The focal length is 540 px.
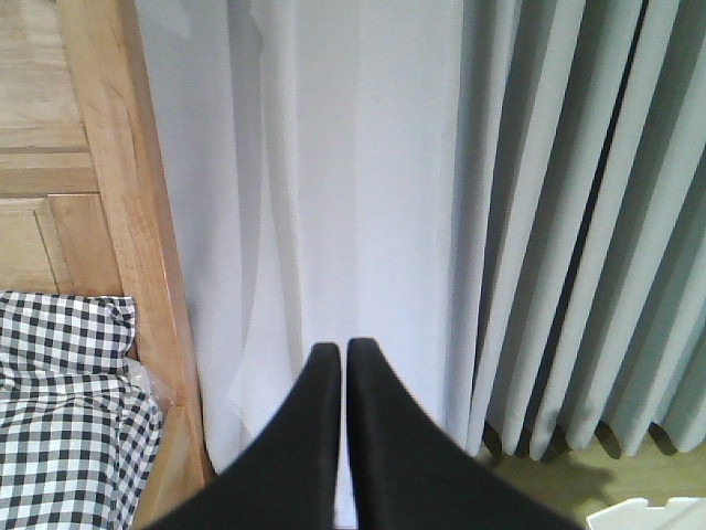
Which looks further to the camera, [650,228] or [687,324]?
[687,324]

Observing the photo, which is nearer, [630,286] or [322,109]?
[322,109]

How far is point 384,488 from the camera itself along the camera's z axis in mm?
67

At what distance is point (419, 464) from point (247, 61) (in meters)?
0.733

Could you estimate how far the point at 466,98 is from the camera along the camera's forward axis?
82.1 centimetres

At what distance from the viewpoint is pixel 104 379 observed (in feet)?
2.309

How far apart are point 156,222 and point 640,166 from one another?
79.7 centimetres

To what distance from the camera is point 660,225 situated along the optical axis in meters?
0.949

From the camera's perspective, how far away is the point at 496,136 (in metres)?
0.830

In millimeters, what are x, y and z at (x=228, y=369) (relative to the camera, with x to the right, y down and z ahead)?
(-183, 207, 890)

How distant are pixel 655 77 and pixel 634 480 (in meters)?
0.880

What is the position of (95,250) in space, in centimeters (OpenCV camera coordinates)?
(-31.8, 1.0, 70.9)

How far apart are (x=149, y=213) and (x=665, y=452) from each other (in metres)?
1.266

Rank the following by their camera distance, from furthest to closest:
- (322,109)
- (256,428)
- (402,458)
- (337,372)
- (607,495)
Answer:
(607,495), (256,428), (322,109), (337,372), (402,458)

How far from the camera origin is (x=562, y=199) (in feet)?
3.033

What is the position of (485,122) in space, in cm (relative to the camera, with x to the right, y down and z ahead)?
(21.8, -18.1, 82.6)

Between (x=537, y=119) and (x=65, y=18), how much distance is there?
2.114ft

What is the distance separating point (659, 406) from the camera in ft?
4.085

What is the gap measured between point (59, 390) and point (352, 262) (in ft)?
1.386

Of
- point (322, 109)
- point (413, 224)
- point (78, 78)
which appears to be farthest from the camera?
point (413, 224)

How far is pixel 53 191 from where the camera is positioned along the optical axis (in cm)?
66.9

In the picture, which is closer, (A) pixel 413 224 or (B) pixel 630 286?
(A) pixel 413 224

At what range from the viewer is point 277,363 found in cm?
87.8
